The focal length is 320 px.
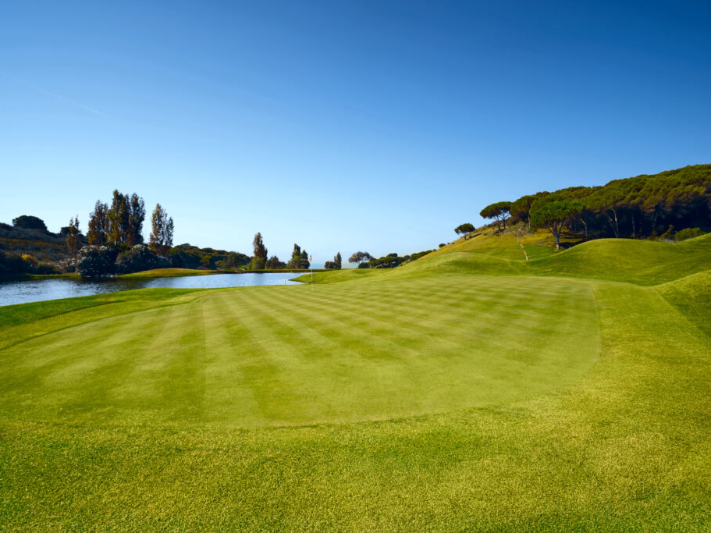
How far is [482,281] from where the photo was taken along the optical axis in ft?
87.4

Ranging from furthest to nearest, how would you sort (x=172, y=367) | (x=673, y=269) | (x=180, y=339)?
(x=673, y=269), (x=180, y=339), (x=172, y=367)

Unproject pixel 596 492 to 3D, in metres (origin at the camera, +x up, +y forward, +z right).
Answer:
(-2.98, 4.12, 3.18)

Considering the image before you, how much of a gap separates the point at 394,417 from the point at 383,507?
2053 millimetres

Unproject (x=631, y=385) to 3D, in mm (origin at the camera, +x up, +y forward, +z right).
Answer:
(-2745, 7155, 6320)

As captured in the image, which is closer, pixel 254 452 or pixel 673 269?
pixel 254 452

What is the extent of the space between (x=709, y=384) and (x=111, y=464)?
1188cm

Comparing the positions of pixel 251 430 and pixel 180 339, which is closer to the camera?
pixel 251 430

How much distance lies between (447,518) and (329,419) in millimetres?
2699

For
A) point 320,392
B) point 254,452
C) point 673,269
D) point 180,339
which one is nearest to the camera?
point 254,452

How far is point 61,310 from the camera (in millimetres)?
20201

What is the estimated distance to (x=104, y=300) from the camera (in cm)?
2595

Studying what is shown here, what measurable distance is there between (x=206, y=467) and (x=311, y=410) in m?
2.02

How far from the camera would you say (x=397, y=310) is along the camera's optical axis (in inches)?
607

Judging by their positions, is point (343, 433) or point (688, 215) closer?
point (343, 433)

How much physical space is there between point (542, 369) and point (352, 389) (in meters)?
4.90

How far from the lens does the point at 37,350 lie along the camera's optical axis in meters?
11.1

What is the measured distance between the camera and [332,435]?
17.9 feet

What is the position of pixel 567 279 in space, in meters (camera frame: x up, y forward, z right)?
(-1.18, 27.13, 18.31)

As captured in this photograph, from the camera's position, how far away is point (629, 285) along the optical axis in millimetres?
20926

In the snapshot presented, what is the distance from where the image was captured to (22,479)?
4.67 metres

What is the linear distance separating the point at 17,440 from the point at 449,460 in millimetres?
7249

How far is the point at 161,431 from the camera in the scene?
566cm
